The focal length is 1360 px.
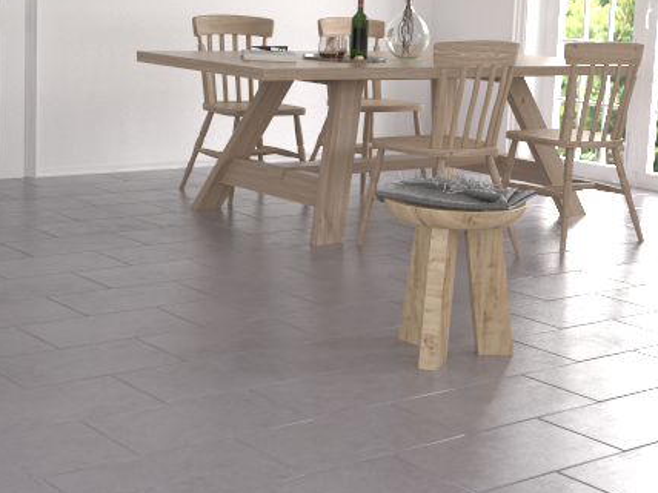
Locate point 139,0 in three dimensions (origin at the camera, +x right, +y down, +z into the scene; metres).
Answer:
(-1.04, -1.35, 7.45)

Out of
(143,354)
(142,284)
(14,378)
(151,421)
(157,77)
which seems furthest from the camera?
(157,77)

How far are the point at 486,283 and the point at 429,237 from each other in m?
0.22

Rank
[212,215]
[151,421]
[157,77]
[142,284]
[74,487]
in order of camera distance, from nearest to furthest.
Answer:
[74,487] < [151,421] < [142,284] < [212,215] < [157,77]

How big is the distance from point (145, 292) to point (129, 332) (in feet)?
1.76

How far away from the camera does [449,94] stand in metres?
7.10

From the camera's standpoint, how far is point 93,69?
24.1 ft

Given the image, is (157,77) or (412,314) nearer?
(412,314)

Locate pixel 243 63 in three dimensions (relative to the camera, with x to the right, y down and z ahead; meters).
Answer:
(-0.35, -0.76, 5.66)

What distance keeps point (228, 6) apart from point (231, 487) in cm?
513

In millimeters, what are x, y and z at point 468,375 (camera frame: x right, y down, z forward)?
(404, 373, 3960)

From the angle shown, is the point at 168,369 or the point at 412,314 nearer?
the point at 168,369

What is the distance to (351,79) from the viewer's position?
5.71m

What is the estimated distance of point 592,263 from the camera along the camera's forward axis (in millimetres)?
5605

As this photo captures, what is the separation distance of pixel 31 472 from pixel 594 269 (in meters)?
2.97

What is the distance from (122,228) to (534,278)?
1843 millimetres

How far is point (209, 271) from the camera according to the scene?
5195 millimetres

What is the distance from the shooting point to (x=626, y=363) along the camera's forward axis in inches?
163

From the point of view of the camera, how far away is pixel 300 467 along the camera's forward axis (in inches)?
126

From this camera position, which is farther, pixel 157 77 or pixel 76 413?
pixel 157 77

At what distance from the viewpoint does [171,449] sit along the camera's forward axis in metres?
3.28

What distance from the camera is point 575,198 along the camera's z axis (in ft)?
22.1

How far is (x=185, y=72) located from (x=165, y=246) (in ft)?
7.60
